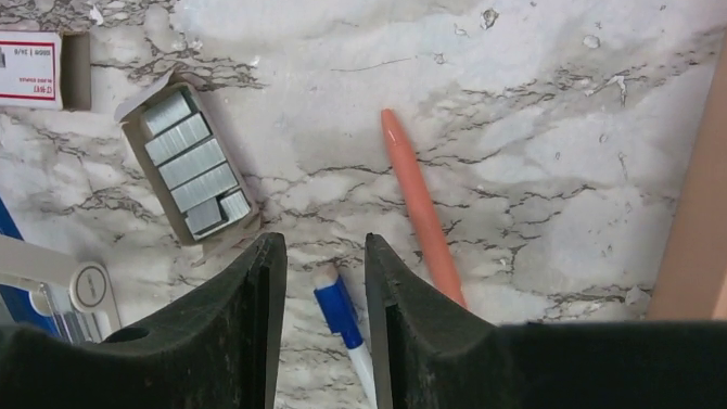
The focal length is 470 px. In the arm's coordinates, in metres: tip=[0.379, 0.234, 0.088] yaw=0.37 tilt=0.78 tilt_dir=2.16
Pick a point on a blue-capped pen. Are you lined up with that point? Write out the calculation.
Blue-capped pen: at (332, 295)
Where the gripper would land if it went straight down: (361, 206)
Offset right in the picture ≈ -0.011 m
Offset up in the picture ≈ -0.040 m
Picture right, in the arm's axes = (cos(yaw), sin(yaw)) = (cos(0.37), sin(0.37)) = (0.932, 0.362)
Picture up, in the arm's axes = (-sin(yaw), cos(yaw)) = (-0.362, 0.932)
Move = offset right · picture right + offset up · picture up = -0.011 · (0.932, 0.362) + (-0.040) · (-0.362, 0.932) = (0.004, -0.041) m
Target = tip + move = (0.379, 0.234) + (0.004, -0.041) = (0.383, 0.193) m
Length of the move = √(0.004² + (-0.041)²) = 0.041 m
Lined up (within 0.02 m)? 0.041 ≥ 0.02, so no
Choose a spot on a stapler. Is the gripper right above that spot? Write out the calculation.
Stapler: at (61, 289)
Where the gripper would land if it went straight down: (361, 206)
Offset right in the picture ≈ -0.150 m
Offset up in the picture ≈ -0.043 m
Picture right, in the arm's axes = (cos(yaw), sin(yaw)) = (cos(0.37), sin(0.37)) = (0.932, 0.362)
Picture up, in the arm's axes = (-sin(yaw), cos(yaw)) = (-0.362, 0.932)
Move = offset right · picture right + offset up · picture up = -0.150 · (0.932, 0.362) + (-0.043) · (-0.362, 0.932) = (-0.124, -0.094) m
Target = tip + move = (0.379, 0.234) + (-0.124, -0.094) = (0.255, 0.140) m
Length of the move = √((-0.124)² + (-0.094)²) = 0.156 m
Lined up (within 0.02 m)? 0.156 ≥ 0.02, so no
